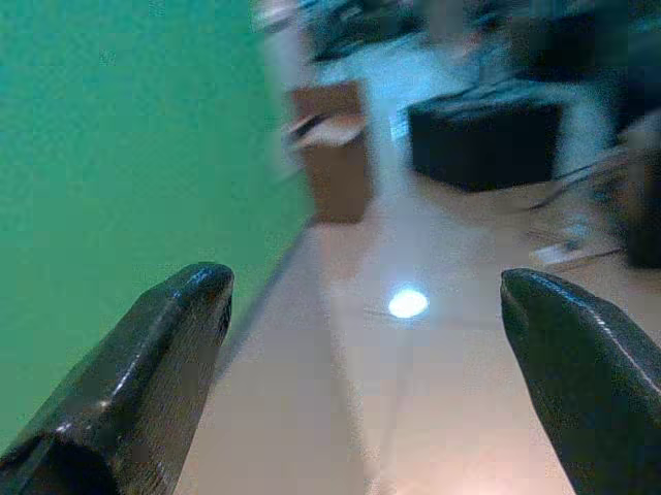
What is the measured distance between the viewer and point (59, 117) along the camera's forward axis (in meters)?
0.170

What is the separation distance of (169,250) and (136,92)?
0.083m

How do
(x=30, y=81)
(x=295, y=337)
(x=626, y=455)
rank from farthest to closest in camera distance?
(x=295, y=337), (x=30, y=81), (x=626, y=455)

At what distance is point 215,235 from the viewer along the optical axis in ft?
0.887

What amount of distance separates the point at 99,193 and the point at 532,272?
0.181m

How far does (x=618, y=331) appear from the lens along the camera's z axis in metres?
0.068

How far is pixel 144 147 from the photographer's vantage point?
21.2 centimetres

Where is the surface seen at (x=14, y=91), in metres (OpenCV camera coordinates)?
(-0.119, -0.059, 0.154)

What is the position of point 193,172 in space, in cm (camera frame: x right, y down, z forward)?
(-8.3, -4.5, 24.7)

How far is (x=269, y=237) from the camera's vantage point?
0.337 metres

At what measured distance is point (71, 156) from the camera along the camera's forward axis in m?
0.176

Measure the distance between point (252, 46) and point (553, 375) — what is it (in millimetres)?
293

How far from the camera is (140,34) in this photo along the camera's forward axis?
206 millimetres

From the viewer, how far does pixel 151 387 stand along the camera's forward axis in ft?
0.205

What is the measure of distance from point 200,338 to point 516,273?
70 mm

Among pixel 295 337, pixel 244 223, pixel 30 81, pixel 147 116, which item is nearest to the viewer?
pixel 30 81

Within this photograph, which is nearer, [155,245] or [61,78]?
[61,78]

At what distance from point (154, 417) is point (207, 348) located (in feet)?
0.078

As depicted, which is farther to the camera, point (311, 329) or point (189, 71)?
point (311, 329)

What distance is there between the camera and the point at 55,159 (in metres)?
0.169

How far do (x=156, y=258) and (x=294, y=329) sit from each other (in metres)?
0.194

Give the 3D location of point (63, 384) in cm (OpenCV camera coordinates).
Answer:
(-4.0, 2.0, 6.1)

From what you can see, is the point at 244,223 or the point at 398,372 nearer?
the point at 244,223
